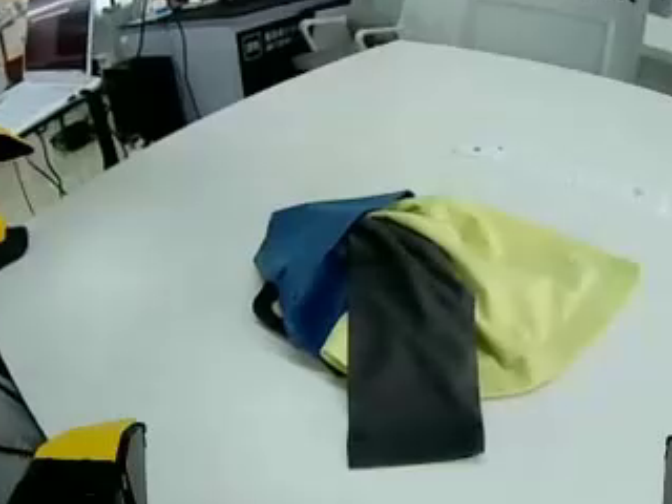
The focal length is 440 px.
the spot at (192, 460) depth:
269 mm
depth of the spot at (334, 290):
337 mm
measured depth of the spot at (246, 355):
340 mm
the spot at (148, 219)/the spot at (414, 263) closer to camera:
the spot at (414, 263)
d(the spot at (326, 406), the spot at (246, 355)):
80 mm
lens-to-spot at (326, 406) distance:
298 mm
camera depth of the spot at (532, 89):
791 mm
